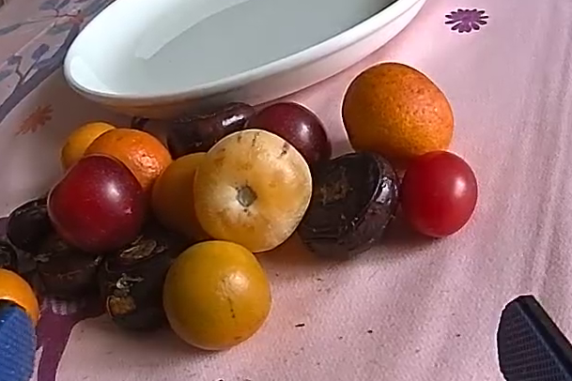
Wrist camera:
From the image, the width of the cherry tomato at column 440, row 190 is estimated at 1.1 inches.
Measured across, the orange at column 215, row 296 comes to 1.4 inches.
The orange at column 215, row 296 lies at a distance from the cherry tomato at column 440, row 190 of about 3.3 inches.
